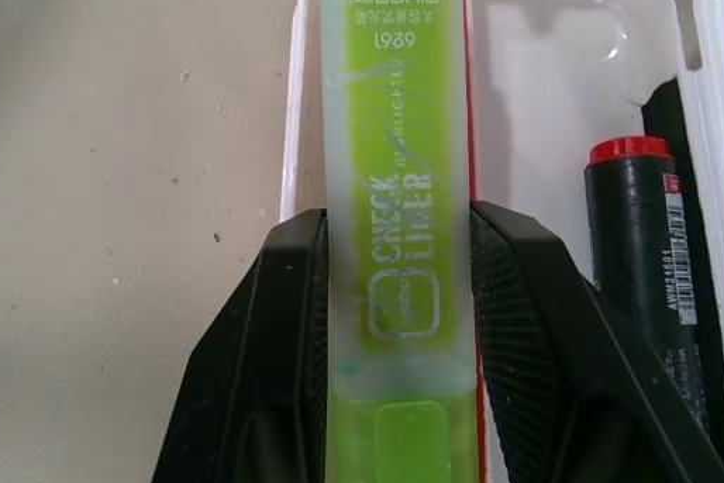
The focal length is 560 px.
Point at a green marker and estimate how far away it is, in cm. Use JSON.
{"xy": [403, 347], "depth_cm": 9.0}
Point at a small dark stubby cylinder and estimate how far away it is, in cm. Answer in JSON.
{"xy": [634, 202], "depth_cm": 12.2}
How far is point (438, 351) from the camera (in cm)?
9.1
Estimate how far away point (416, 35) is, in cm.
9.7
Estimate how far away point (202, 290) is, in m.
0.129
